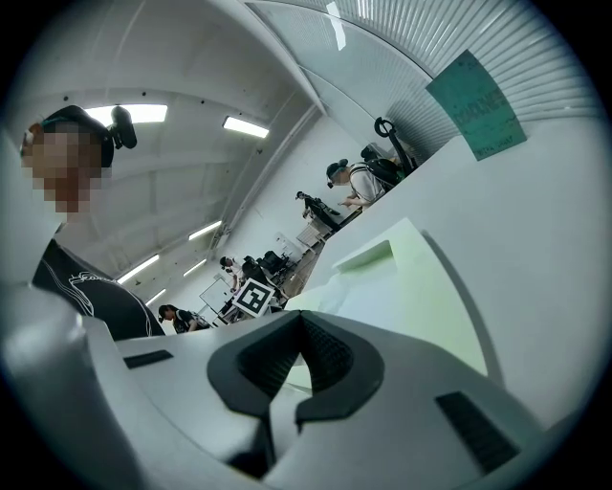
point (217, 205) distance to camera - 4.7m
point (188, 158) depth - 2.5m
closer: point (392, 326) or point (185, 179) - point (392, 326)
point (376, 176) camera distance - 1.1m
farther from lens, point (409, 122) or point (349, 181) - point (349, 181)
